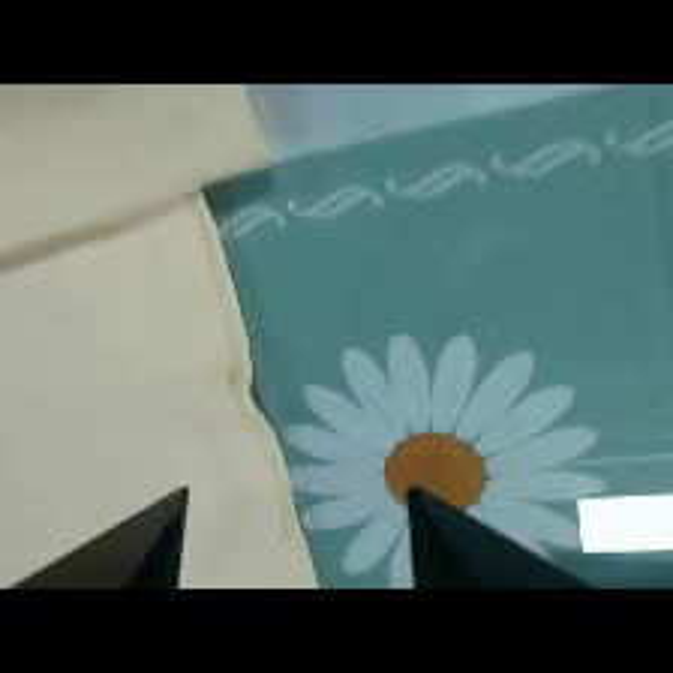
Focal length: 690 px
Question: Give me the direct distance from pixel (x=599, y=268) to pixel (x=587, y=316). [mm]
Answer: 17

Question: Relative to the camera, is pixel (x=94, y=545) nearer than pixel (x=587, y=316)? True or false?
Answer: True

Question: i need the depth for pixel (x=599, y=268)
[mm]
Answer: 235

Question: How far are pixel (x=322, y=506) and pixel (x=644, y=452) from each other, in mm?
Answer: 125

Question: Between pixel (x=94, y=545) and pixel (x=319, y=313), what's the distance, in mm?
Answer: 137

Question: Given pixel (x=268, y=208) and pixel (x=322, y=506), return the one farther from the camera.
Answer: pixel (x=322, y=506)

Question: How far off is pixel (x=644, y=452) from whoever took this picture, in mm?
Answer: 253

